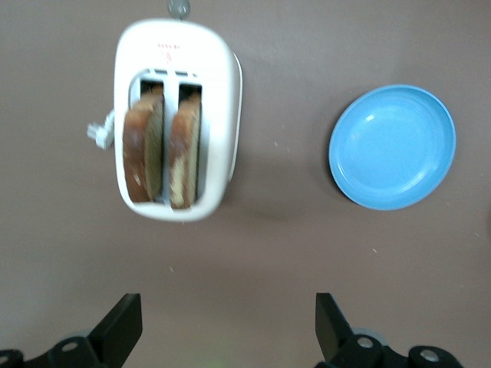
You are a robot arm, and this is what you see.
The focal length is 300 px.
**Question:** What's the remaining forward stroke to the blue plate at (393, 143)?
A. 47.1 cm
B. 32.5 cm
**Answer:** B

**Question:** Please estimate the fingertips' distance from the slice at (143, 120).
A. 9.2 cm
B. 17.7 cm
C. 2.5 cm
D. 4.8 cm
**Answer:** B

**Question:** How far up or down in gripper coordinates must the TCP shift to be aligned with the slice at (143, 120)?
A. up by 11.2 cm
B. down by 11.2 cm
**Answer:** A

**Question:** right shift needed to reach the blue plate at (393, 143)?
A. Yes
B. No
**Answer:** A

